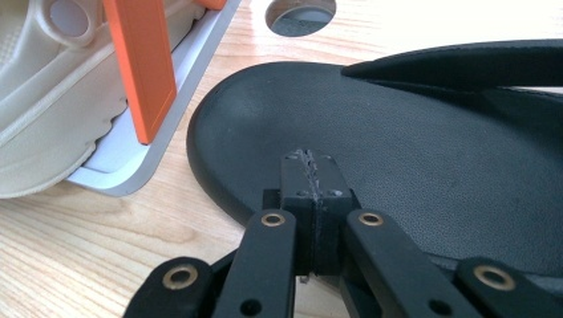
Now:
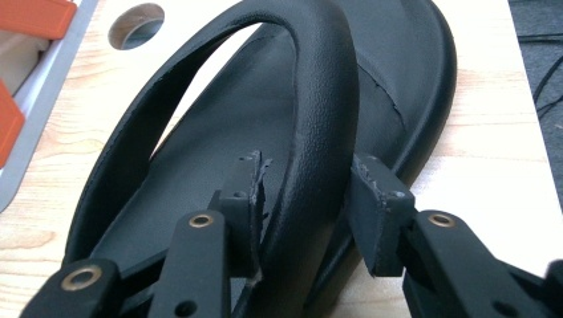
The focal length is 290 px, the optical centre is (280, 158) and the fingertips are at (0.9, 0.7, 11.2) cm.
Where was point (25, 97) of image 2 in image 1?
[179, 65]
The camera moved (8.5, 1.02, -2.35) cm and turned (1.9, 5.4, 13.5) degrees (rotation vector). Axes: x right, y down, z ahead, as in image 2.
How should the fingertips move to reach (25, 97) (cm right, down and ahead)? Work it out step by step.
Same point in image 1: (179, 65)
Lens distortion: small
With the camera's turn undone = (179, 65) rotated by (-1.9, -5.4, -13.5) degrees = (130, 102)
Shift in x = 130 - 25 = 105 px
Pixels from centre = 130 - 280 = -150 px
Depth = (focal length * move right - pixels from centre * move ahead) / shift = (290 * 8.5 - (-150) * (-2.35)) / 105 = (2465 - 352.5) / 105 = 2112.5 / 105 = 20.1 cm
Right of the camera ~ -17.9 cm
Down from the camera ~ -4.3 cm
Offset = (right, down, depth) - fingertips = (-17.9, -4.3, 20.1) - (0.9, 0.7, 11.2) = (-18.8, -5.0, 8.9) cm
Between the fingers? no
